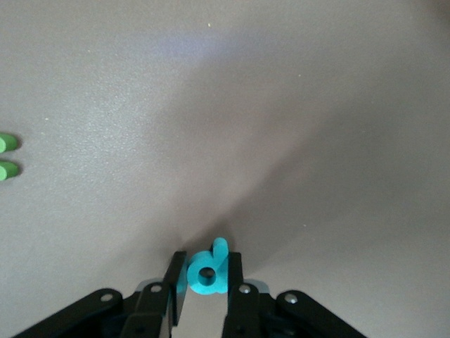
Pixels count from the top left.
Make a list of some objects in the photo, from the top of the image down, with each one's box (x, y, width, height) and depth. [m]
- green plastic object: [0, 133, 18, 20], 0.137 m
- green plastic object: [0, 161, 19, 20], 0.139 m

